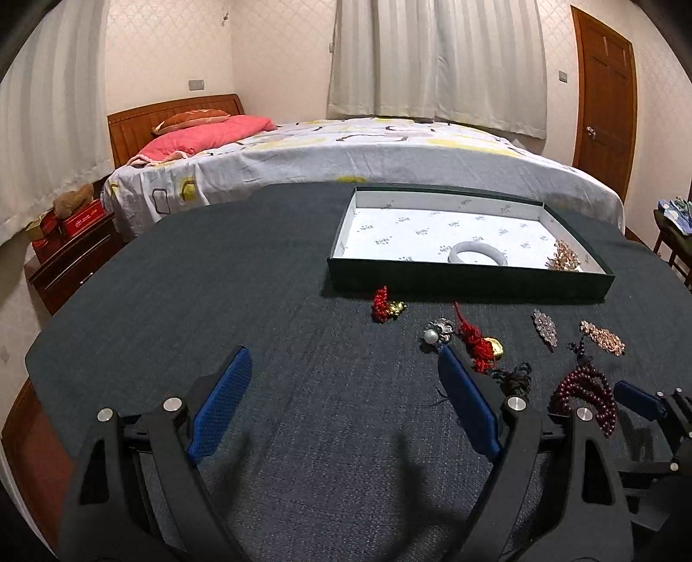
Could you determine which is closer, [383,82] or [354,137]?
[354,137]

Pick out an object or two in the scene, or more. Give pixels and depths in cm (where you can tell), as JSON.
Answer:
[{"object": "pearl brooch", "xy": [437, 333], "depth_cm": 18.4}, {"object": "red tassel charm", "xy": [478, 346], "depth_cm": 17.5}, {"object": "pale bangle", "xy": [478, 255]}, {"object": "pink pillow", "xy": [208, 134], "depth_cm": 104.0}, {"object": "dark cloth table", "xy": [216, 268], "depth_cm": 29.5}]

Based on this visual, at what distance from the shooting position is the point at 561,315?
0.652ft

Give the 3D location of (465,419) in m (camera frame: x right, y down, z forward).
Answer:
(0.043, 0.050, 0.079)

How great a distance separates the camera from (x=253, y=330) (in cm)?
21.4

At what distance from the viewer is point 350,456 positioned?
5.05 inches

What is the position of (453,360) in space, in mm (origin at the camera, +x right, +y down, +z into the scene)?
(43, 33, 98)

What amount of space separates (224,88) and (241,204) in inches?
81.60

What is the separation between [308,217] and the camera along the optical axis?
0.392m

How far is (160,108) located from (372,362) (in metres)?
1.852

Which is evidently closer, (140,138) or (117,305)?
(117,305)

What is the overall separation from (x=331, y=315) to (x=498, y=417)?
17.2cm

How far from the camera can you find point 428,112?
1.564 metres

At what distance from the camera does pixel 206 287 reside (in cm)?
26.6

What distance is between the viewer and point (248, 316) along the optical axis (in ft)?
0.746

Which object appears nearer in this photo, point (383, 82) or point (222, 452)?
point (222, 452)

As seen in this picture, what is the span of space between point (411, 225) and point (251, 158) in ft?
1.834

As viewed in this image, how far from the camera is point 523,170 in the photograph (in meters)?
0.513
